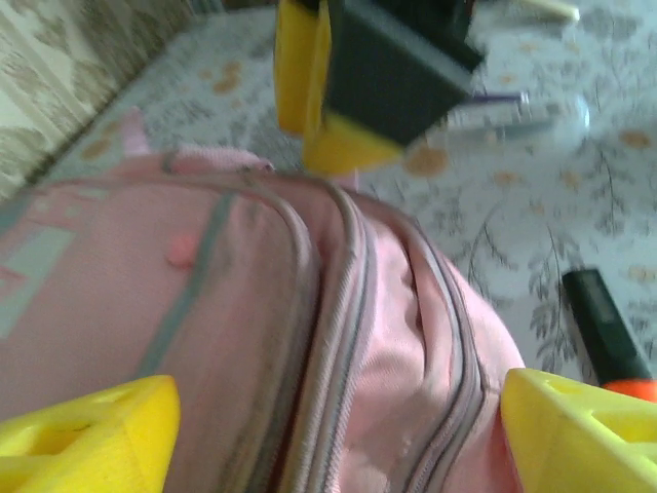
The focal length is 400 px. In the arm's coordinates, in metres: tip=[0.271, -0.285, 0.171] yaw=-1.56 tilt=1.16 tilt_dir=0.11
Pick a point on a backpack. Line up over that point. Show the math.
Backpack: at (334, 356)
Going straight down, the gripper lands at: (382, 454)
Gap right in the image ~ -0.006 m
Gap up in the image ~ 0.017 m
Image right, in the arm's axes = (cos(yaw), sin(yaw)) = (cos(-1.56), sin(-1.56)) = (0.011, -1.000)
Image up, in the arm's axes = (-sin(yaw), cos(yaw)) = (1.000, 0.011)
Move = gap right * image right + gap up * image up = -0.006 * (0.011, -1.000) + 0.017 * (1.000, 0.011) = (0.017, 0.006) m
Goal = tip + move = (0.271, -0.285) + (0.017, 0.006) = (0.288, -0.279) m
Distance to move = sqrt(0.017**2 + 0.006**2) = 0.018 m
Already lined up (within 0.02 m)? 0.018 < 0.02, so yes
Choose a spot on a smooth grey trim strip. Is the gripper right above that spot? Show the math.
Smooth grey trim strip: at (179, 310)
Going straight down, the gripper lands at: (382, 454)
Gap right in the image ~ -0.070 m
Gap up in the image ~ 0.049 m
Image right, in the arm's axes = (cos(yaw), sin(yaw)) = (cos(-1.56), sin(-1.56)) = (0.011, -1.000)
Image up, in the arm's axes = (-sin(yaw), cos(yaw)) = (1.000, 0.011)
Move = gap right * image right + gap up * image up = -0.070 * (0.011, -1.000) + 0.049 * (1.000, 0.011) = (0.048, 0.071) m
Goal = tip + move = (0.271, -0.285) + (0.048, 0.071) = (0.319, -0.214) m
Distance to move = sqrt(0.048**2 + 0.071**2) = 0.086 m
Lined up (within 0.02 m)? 0.086 >= 0.02, so no
